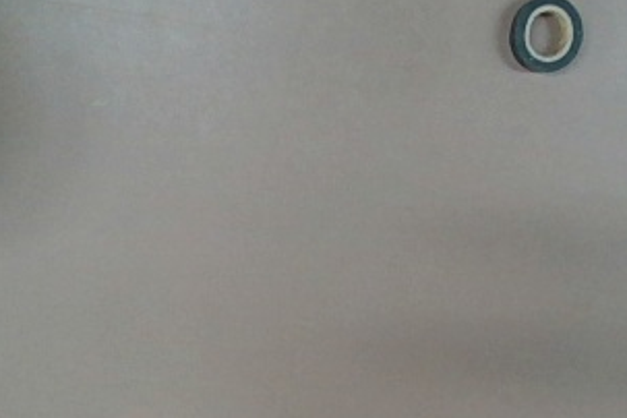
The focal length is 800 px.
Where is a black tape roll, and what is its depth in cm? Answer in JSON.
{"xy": [551, 7], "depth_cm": 58.8}
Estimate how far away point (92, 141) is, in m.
0.597
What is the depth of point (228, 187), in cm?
60.7
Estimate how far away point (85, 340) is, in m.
0.621
